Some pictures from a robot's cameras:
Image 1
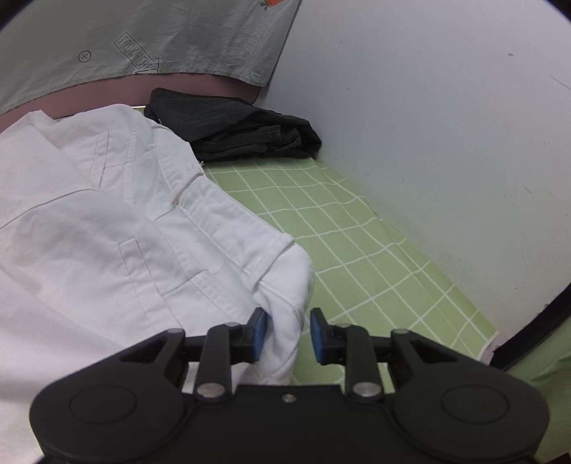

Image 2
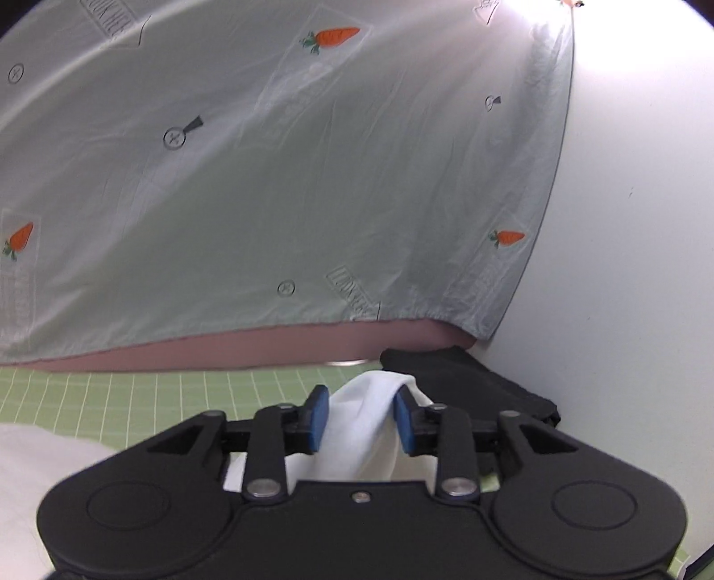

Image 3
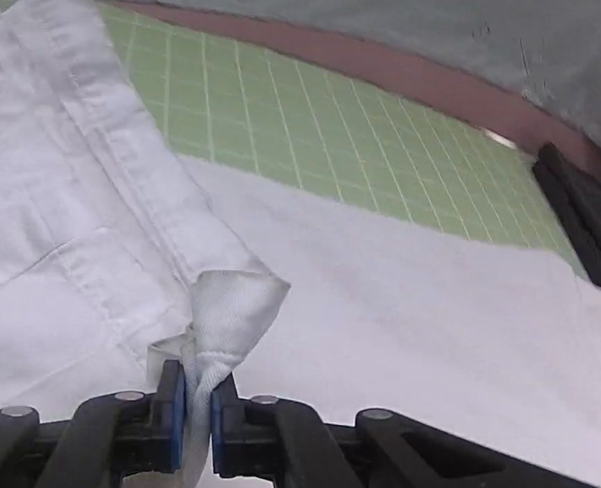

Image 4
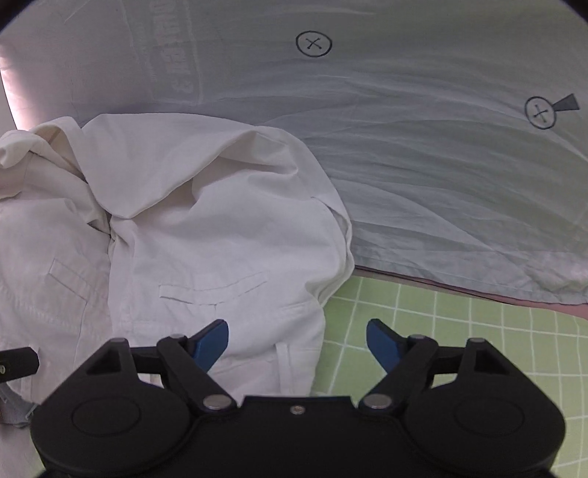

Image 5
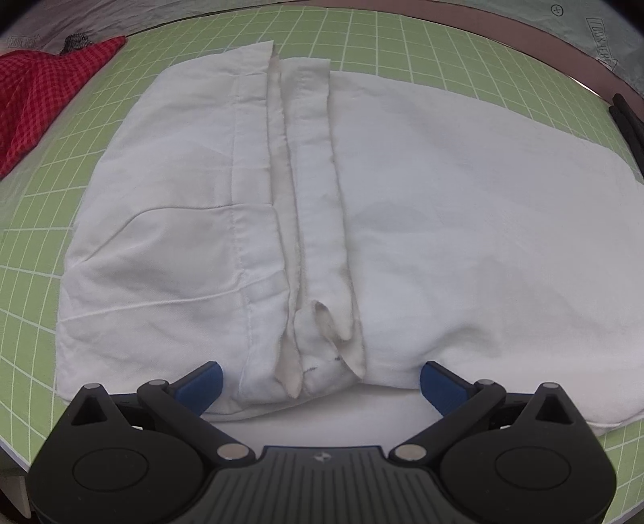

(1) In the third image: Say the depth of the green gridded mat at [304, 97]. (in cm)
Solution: Roughly 52.9 cm
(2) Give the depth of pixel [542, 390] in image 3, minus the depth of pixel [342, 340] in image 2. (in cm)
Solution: -24.0 cm
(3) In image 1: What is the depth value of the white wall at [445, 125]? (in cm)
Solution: Roughly 26.2 cm
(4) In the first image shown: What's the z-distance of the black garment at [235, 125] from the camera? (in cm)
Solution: Roughly 33.3 cm
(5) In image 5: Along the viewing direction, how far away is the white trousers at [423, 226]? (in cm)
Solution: Roughly 17.0 cm
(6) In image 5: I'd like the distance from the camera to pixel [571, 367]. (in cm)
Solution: Roughly 14.5 cm
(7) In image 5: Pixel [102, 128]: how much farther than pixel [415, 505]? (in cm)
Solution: Roughly 19.7 cm
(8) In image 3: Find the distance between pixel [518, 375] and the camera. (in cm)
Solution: Roughly 35.4 cm
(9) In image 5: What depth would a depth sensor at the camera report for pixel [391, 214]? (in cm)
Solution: Roughly 17.4 cm
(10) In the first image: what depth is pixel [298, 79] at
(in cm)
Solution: Roughly 45.1 cm
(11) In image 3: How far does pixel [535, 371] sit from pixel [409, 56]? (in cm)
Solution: Roughly 43.1 cm
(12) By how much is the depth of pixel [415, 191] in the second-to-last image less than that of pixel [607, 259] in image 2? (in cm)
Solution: 19.8 cm
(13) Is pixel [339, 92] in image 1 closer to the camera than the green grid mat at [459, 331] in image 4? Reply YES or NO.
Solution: NO
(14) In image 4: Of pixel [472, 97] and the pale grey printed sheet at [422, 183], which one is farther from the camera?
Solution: The pale grey printed sheet at [422, 183]
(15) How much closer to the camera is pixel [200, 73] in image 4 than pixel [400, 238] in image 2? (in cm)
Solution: 33.8 cm
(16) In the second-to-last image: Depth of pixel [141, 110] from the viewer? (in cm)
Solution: Roughly 27.3 cm
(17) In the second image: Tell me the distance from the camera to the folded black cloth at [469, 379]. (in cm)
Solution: Roughly 54.4 cm
